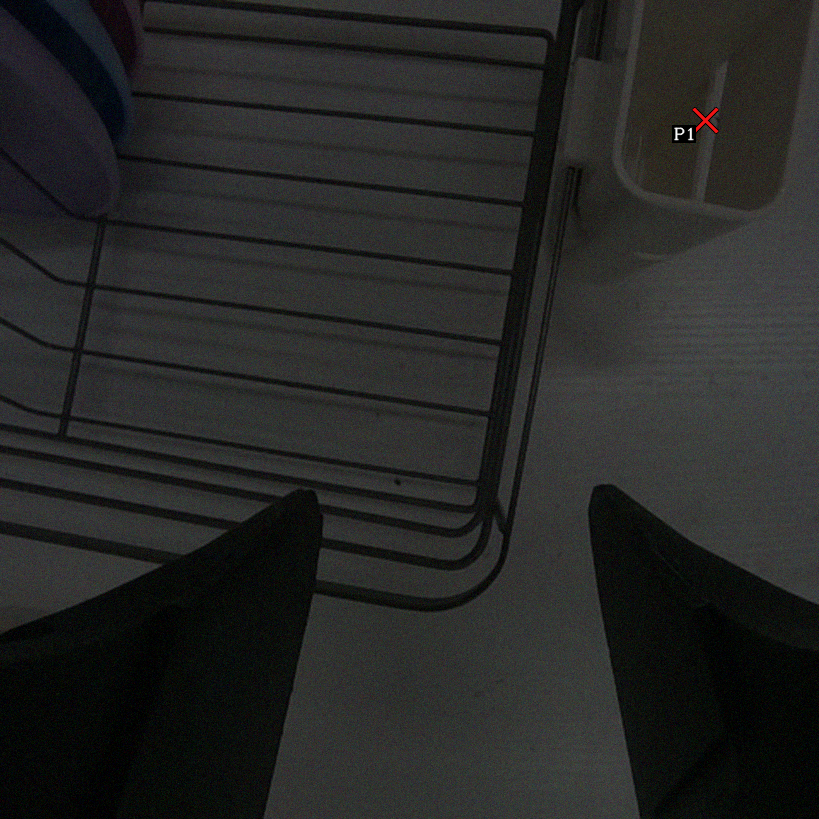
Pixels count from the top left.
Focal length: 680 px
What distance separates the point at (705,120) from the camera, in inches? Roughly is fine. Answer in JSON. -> {"estimate_in": 8}
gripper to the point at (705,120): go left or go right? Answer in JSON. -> {"estimate": "right"}
